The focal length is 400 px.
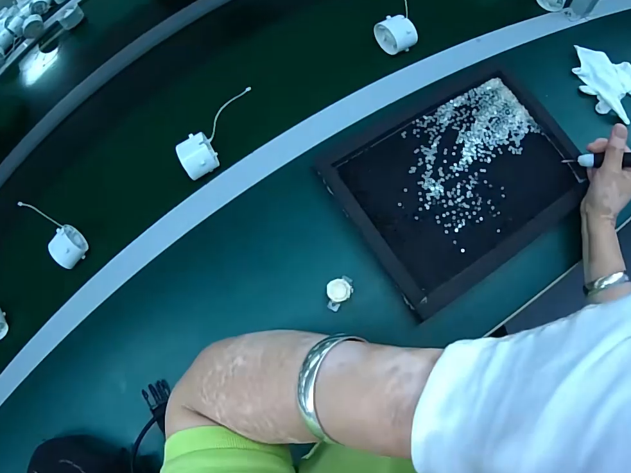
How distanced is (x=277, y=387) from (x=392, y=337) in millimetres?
239

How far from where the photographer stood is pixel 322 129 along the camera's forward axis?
47.1 centimetres

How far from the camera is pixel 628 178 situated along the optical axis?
0.340 metres

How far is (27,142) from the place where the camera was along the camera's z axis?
574 mm

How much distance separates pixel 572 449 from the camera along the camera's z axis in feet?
0.249

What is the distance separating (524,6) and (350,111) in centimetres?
40.3

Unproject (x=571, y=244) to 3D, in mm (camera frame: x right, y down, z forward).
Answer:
(310, -2, 410)

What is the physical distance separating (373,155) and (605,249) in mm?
292

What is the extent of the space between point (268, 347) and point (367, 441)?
85 millimetres

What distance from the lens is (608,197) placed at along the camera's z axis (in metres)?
0.353

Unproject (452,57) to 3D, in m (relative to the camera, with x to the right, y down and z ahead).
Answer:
(0.185, -0.266, 0.502)

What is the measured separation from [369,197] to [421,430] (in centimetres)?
32.8

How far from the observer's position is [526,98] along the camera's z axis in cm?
45.5

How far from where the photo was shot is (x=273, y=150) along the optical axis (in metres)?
0.476

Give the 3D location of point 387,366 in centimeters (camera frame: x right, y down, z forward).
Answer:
(3.2, 5.8, 16.7)

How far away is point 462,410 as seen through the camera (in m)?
0.125

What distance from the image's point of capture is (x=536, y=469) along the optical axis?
82mm
